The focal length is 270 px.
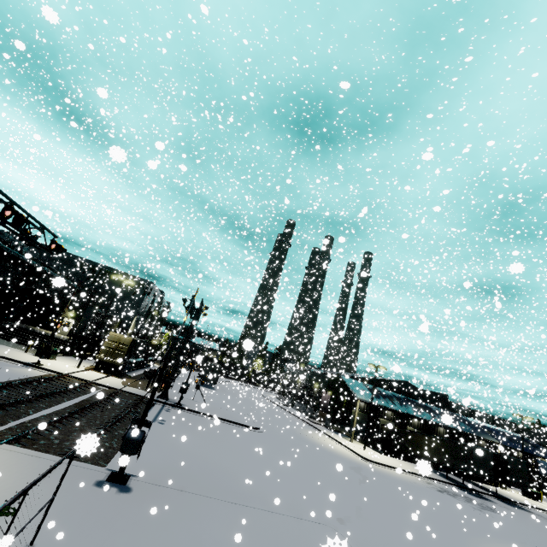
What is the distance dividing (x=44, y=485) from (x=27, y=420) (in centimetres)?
645

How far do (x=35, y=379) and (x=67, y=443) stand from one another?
10.2 m

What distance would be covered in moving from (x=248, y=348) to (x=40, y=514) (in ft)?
25.9

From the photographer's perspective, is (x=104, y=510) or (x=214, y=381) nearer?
(x=104, y=510)

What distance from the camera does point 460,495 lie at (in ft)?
84.9

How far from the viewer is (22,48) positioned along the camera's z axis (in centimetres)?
551

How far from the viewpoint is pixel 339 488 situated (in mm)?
17000

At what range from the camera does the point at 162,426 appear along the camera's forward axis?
18.2m

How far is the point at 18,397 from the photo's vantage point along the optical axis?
1488 cm

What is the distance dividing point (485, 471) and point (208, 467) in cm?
3102

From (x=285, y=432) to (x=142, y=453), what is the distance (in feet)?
66.2

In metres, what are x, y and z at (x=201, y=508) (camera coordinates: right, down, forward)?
(-2.49, 8.13, 9.44)

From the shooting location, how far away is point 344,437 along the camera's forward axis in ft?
125

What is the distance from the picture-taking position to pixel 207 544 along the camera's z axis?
775 cm

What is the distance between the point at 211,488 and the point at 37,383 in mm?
15068

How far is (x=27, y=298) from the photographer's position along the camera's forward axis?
38625 mm

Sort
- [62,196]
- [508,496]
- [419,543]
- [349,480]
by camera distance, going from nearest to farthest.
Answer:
1. [62,196]
2. [419,543]
3. [349,480]
4. [508,496]

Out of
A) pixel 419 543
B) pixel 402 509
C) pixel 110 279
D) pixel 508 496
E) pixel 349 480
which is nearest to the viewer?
pixel 419 543

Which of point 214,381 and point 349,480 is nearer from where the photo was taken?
point 349,480

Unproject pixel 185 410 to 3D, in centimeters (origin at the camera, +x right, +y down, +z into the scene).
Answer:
(-790, 1226, 2444)

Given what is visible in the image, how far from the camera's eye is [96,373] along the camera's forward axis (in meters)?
27.2

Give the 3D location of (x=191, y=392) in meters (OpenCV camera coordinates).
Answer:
(-11.12, 16.24, 37.25)

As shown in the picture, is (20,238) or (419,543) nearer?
(419,543)
